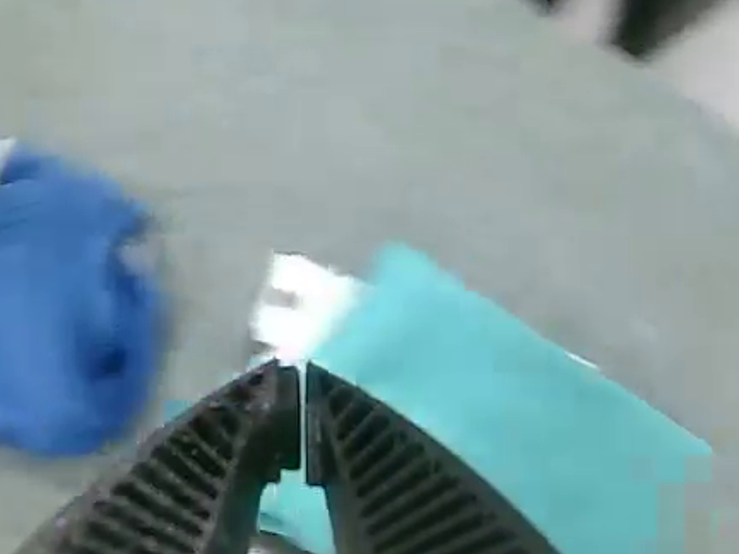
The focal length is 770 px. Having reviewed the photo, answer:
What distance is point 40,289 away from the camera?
30.0cm

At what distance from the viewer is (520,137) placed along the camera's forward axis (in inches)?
16.41

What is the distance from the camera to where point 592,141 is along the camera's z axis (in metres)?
0.43

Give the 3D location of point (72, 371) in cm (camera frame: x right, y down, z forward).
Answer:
(-11.5, 3.7, 30.0)

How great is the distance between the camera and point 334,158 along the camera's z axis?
38.0cm

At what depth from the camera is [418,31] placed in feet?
1.36

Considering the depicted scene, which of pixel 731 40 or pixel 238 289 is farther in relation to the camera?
pixel 731 40

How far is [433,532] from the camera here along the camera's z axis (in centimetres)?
9.5

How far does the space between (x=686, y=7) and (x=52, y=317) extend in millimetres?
993

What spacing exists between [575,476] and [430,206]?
0.477 feet

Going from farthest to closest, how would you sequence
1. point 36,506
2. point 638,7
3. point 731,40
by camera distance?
point 638,7, point 731,40, point 36,506

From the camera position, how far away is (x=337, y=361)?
31.6 centimetres

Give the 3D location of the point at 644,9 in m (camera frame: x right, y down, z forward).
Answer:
(0.386, -0.377, 1.118)

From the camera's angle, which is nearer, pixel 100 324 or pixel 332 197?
pixel 100 324

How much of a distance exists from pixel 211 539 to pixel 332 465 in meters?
0.02

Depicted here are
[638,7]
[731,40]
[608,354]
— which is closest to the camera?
[608,354]

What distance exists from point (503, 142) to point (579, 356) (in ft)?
0.39

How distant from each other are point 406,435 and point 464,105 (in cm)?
32.0

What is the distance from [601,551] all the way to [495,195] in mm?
177

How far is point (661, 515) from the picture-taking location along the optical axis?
324 millimetres

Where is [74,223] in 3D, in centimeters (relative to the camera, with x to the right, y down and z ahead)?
(-11.8, -2.2, 30.9)

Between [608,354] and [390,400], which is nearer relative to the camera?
[390,400]

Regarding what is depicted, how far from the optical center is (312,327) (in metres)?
0.34
